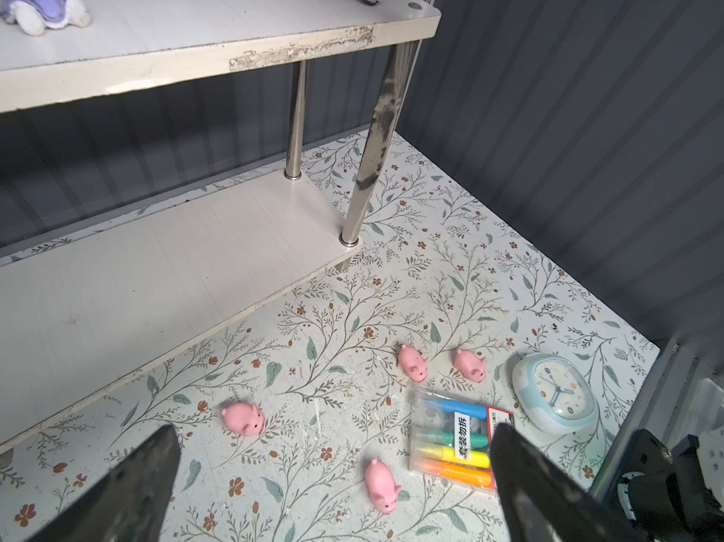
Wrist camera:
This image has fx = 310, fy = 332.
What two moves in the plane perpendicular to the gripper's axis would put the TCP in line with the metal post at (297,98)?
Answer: left 0.044 m, then up 0.083 m
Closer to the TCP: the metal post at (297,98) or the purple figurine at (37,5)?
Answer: the purple figurine
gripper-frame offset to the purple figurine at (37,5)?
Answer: left 0.133 m, then up 0.122 m, then forward 0.117 m
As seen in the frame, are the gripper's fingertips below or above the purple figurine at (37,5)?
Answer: below
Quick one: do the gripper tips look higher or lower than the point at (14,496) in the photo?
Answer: higher
